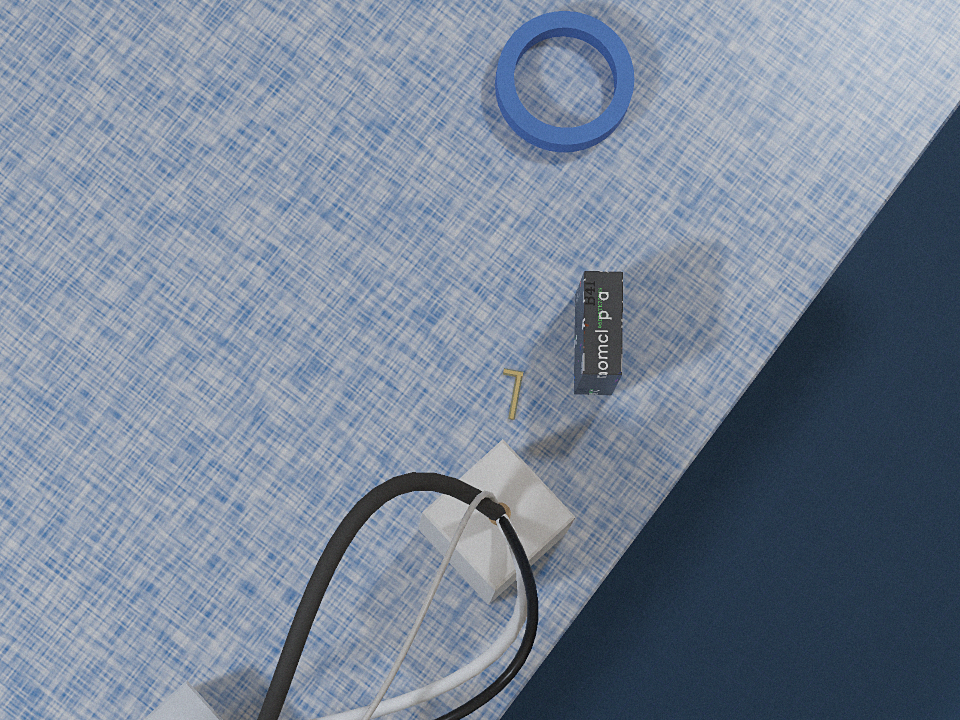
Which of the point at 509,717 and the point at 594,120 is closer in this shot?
the point at 594,120

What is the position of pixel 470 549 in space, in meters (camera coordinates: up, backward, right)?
(-0.131, -2.286, -0.007)

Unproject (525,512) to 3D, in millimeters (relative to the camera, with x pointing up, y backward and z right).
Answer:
(-106, -2293, 32)

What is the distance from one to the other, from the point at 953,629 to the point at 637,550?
298mm

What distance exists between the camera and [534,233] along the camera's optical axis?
2424mm

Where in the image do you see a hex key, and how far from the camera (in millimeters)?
(515, 390), 2398 millimeters

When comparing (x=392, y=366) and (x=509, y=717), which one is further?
(x=509, y=717)

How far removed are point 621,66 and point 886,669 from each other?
81.3 cm

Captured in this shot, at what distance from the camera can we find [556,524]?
90.24 inches

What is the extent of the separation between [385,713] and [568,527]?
23.6 cm

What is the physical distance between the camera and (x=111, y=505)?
2.373 meters

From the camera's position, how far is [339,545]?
2.109 metres

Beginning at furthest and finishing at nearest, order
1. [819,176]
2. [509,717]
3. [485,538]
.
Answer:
[509,717]
[819,176]
[485,538]

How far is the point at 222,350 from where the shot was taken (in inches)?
94.38

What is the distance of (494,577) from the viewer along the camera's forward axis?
228.3 cm

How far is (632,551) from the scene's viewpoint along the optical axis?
301.8 centimetres

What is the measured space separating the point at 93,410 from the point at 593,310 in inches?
14.59

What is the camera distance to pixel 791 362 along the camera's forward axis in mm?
3058
